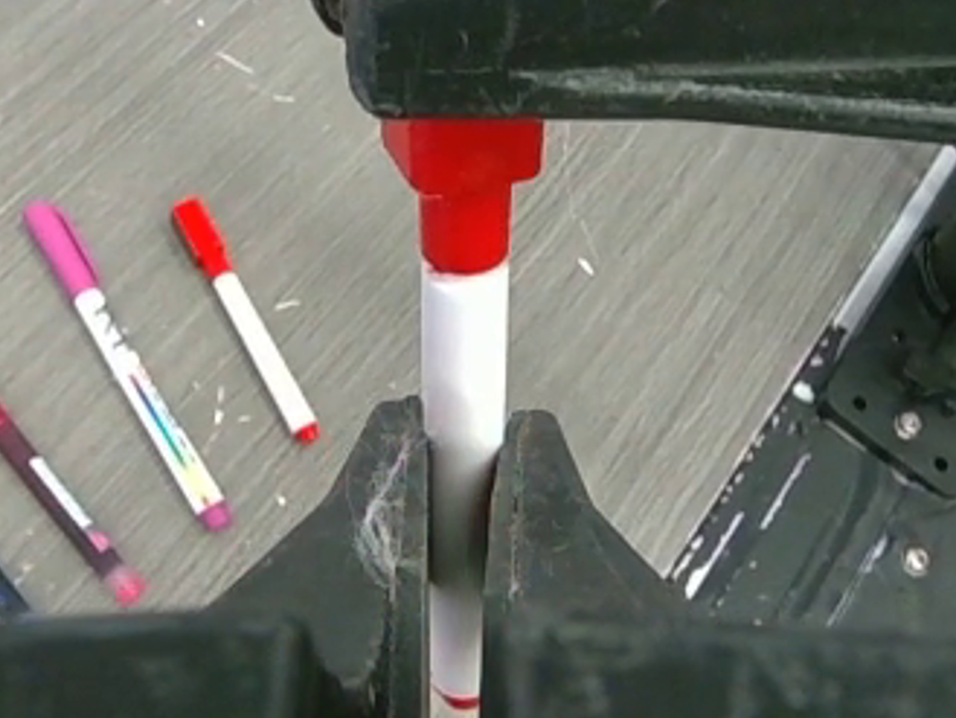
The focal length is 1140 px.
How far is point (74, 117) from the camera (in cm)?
45.4
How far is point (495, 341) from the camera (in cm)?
12.0
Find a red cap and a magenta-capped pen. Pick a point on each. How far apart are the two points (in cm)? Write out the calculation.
Red cap: at (196, 228), depth ~ 43.0 cm
Magenta-capped pen: at (47, 228), depth ~ 42.1 cm
Gap in the image plane ~ 5.3 cm
Depth gap = 43.0 - 42.1 = 0.9 cm
Total distance = sqrt(gap in the image plane**2 + depth gap**2) = sqrt(5.3**2 + 0.9**2) = 5.4 cm
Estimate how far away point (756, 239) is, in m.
0.50
